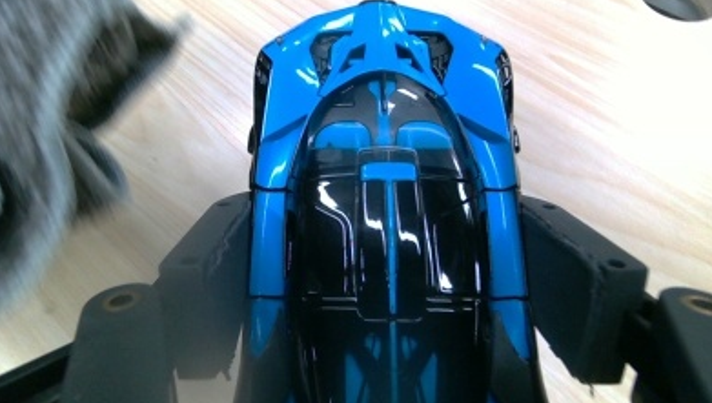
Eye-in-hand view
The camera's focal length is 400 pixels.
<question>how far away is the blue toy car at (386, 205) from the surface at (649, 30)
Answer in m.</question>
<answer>0.243 m.</answer>
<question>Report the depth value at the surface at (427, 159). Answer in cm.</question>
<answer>8.3 cm.</answer>
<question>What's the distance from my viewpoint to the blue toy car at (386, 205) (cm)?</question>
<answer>8.0 cm.</answer>
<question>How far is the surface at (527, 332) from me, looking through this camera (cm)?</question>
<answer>7.6 cm.</answer>
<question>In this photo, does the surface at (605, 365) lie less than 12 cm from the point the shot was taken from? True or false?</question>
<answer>True.</answer>
